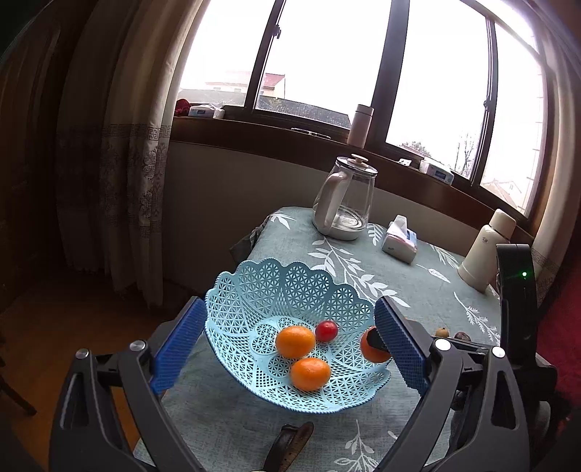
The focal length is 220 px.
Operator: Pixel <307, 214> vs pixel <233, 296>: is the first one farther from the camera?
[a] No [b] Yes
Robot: [b] Yes
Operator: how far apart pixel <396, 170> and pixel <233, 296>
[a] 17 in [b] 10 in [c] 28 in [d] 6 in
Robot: [c] 28 in
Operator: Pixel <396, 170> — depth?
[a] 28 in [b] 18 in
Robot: [a] 28 in
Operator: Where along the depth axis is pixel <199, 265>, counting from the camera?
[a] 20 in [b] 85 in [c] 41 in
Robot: [c] 41 in
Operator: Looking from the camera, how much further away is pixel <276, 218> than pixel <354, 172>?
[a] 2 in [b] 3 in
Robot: [b] 3 in
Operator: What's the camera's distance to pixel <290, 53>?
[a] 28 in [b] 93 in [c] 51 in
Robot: [a] 28 in
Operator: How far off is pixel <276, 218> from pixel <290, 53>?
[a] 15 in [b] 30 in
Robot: [b] 30 in
